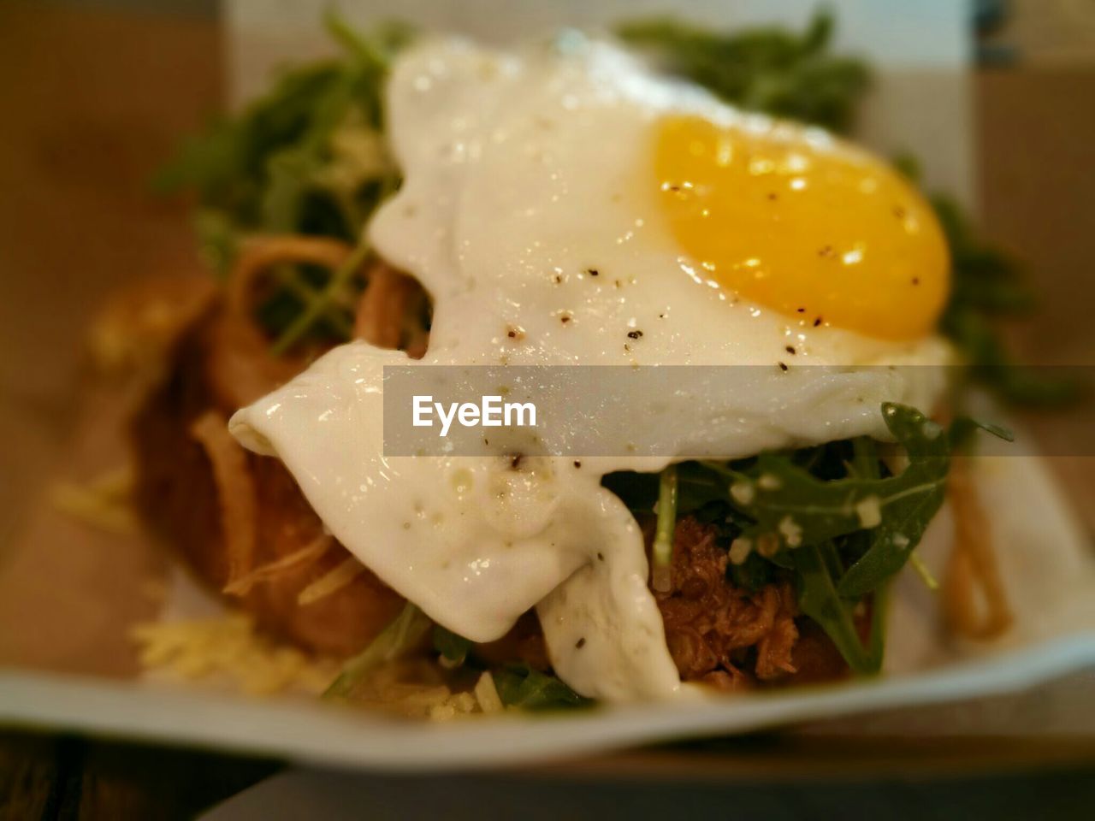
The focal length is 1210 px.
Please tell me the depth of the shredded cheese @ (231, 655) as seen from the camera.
8.9 inches
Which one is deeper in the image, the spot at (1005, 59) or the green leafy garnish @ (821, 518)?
The spot at (1005, 59)
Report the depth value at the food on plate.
7.9 inches
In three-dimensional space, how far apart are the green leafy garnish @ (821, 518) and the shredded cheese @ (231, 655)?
4.4 inches
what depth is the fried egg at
7.9 inches
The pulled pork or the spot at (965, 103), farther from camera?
The spot at (965, 103)
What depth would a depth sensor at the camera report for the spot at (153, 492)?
9.7 inches
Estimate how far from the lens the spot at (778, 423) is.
7.6 inches
